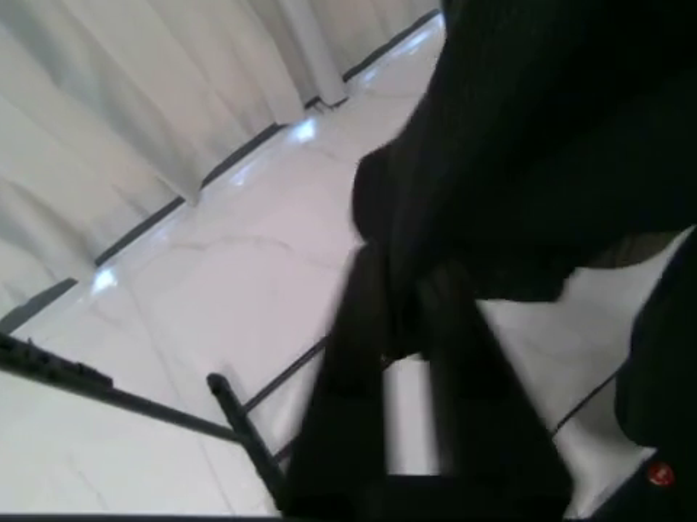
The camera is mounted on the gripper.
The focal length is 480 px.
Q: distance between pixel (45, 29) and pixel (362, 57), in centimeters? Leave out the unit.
87.6

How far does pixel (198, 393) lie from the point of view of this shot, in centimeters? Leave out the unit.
115.3

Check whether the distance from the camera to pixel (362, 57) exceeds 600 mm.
Yes

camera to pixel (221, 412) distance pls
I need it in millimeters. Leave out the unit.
1111

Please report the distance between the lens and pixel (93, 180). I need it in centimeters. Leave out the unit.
130.3

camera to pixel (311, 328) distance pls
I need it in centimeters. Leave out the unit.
114.6

